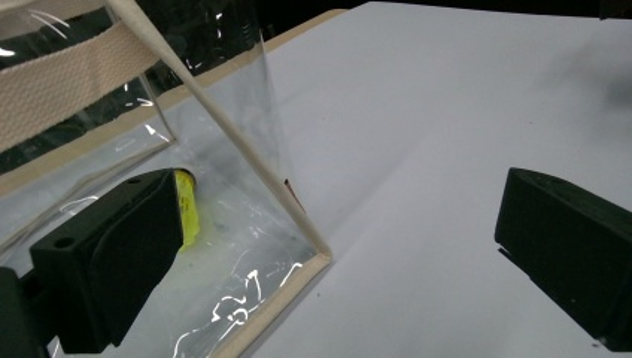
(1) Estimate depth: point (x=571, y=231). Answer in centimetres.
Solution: ~6.9 centimetres
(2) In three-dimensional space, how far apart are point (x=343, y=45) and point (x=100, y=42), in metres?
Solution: ~0.390 metres
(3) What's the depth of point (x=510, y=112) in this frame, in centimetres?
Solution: ~31.8 centimetres
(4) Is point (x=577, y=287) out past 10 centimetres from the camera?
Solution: no
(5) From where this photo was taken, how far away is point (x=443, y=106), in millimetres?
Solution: ~340 millimetres
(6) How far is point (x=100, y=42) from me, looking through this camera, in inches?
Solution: ~6.4 inches
